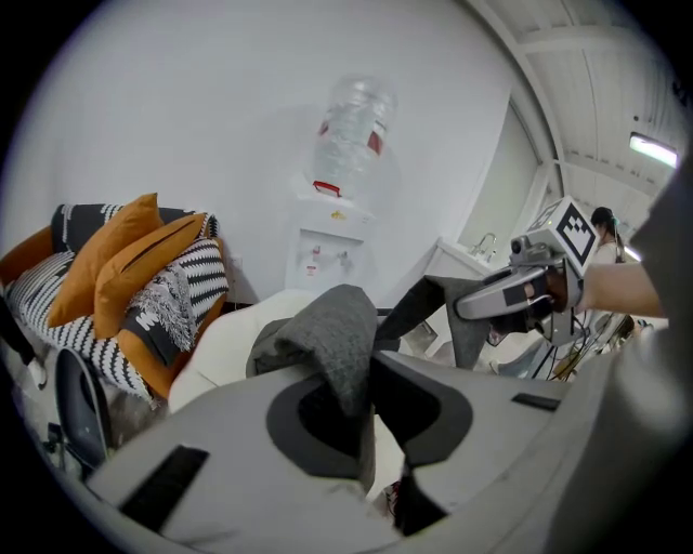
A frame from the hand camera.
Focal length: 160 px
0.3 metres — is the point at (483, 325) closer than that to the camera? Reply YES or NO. YES.
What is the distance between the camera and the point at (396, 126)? 66.3 centimetres.
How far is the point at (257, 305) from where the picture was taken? 51.2 centimetres.
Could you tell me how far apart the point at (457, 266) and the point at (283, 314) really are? 109.5 centimetres.
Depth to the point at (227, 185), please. 58.8 centimetres.
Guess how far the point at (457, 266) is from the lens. 102.3 centimetres.
